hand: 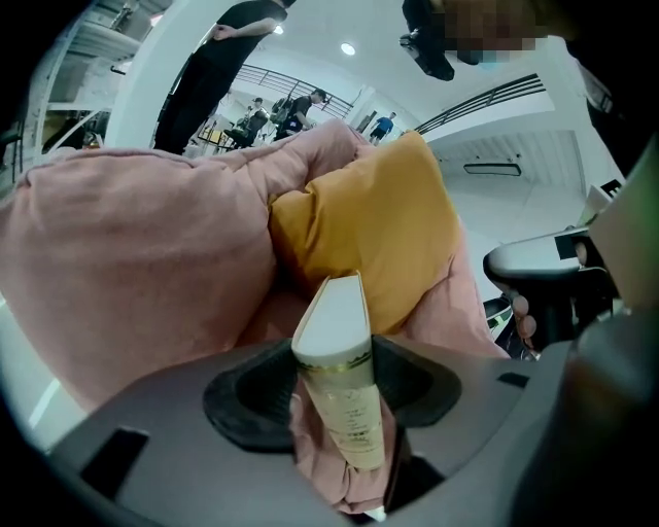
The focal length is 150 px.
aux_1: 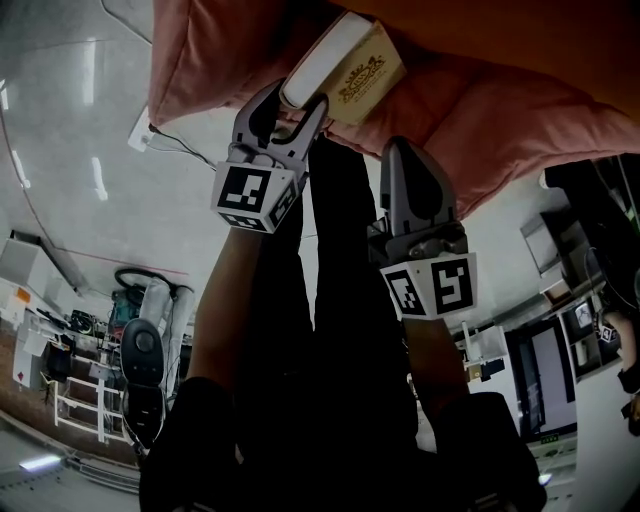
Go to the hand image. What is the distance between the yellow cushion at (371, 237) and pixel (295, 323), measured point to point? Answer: About 17 cm.
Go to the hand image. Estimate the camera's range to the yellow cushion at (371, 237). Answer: About 22 cm.
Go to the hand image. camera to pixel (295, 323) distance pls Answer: About 21 cm.
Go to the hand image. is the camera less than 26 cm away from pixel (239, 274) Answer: Yes.
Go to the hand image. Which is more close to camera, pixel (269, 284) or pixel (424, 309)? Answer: Pixel (269, 284).
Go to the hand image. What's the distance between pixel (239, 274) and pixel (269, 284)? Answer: About 8 cm.
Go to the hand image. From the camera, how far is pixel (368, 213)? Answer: About 22 cm.
